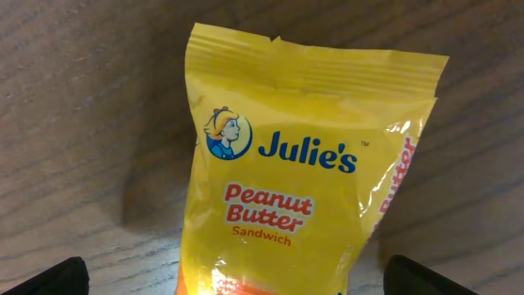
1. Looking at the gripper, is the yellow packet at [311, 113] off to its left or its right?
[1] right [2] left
[1] right
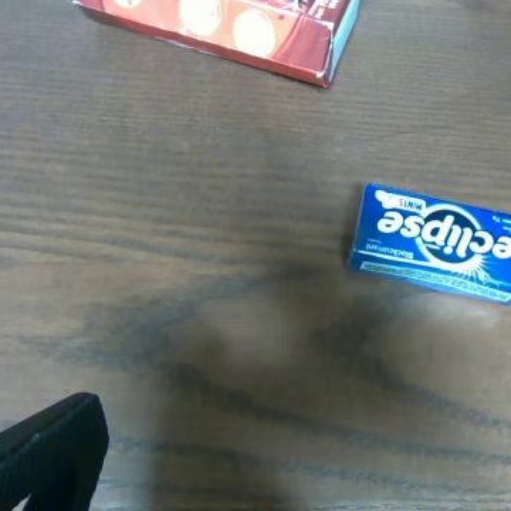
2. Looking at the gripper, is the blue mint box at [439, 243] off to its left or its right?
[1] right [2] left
[1] right
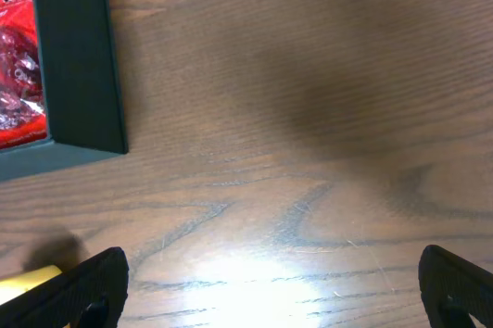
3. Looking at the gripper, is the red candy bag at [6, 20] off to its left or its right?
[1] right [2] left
[2] left
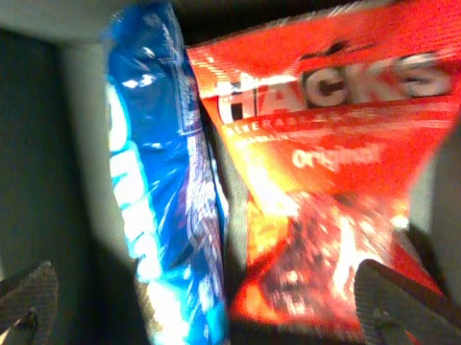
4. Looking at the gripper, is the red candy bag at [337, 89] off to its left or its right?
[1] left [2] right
[2] right
